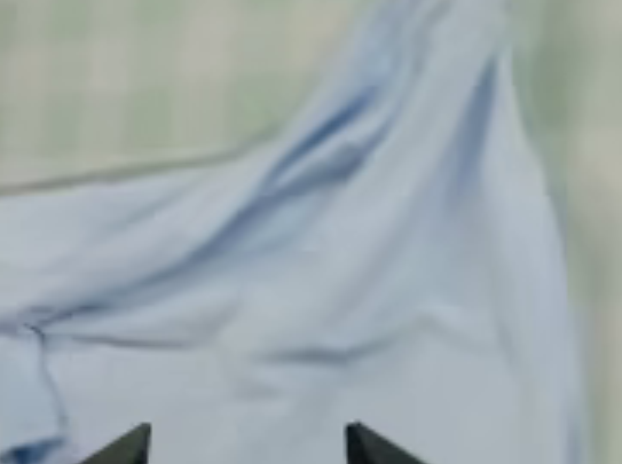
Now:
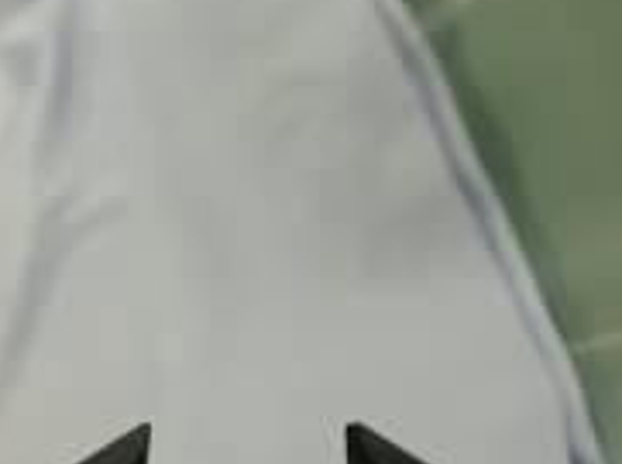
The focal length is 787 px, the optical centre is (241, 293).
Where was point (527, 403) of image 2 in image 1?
out of view
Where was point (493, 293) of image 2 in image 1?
out of view
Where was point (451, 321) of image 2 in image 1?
out of view
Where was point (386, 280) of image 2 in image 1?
out of view
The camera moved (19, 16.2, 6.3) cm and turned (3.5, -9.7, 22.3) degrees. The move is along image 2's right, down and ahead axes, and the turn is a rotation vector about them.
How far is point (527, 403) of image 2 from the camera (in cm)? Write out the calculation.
Same point in image 1: out of view, so can't triangulate
Depth: about 25.0 cm
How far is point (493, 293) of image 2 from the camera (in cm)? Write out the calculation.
Same point in image 1: out of view, so can't triangulate
Depth: about 25.0 cm
